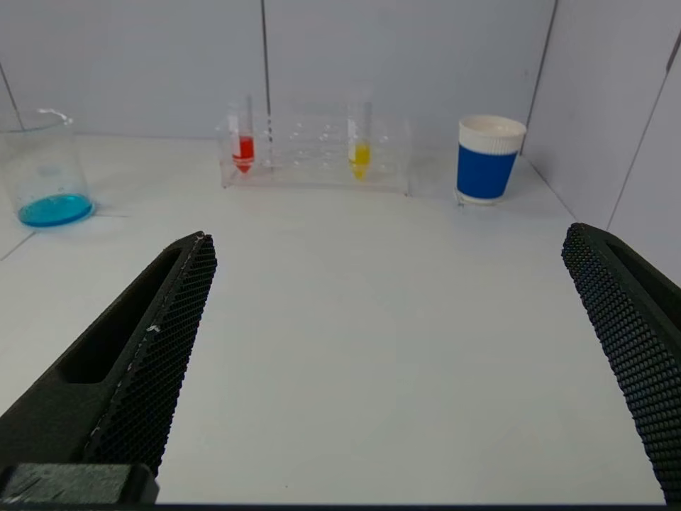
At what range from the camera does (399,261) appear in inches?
17.93

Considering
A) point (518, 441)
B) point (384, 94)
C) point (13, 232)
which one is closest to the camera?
point (518, 441)

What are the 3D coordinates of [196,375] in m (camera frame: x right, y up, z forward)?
(-0.102, -0.084, 0.327)

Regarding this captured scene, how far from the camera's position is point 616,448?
0.281m

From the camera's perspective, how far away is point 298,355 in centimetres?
34.6

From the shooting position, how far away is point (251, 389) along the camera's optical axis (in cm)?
31.7

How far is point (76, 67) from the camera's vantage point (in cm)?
69.7

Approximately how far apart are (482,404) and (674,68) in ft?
1.071

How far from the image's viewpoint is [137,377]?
82mm

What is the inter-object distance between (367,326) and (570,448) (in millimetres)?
165

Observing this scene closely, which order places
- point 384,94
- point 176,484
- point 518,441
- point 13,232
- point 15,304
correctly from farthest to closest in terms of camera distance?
point 384,94, point 13,232, point 15,304, point 518,441, point 176,484

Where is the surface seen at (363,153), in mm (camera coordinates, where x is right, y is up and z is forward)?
(29, 125, 570)

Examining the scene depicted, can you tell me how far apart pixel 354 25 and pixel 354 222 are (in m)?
0.308

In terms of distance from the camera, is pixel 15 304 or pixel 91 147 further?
pixel 91 147

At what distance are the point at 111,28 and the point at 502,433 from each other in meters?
0.716

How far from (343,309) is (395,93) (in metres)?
0.420

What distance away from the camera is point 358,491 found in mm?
257

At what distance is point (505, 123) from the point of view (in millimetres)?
555

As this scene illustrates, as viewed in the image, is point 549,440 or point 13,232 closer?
point 549,440

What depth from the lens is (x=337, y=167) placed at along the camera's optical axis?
0.582 m

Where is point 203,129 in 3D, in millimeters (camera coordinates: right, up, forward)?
(-216, 199, 738)

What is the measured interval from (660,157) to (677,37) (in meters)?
0.099

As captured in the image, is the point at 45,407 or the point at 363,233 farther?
the point at 363,233
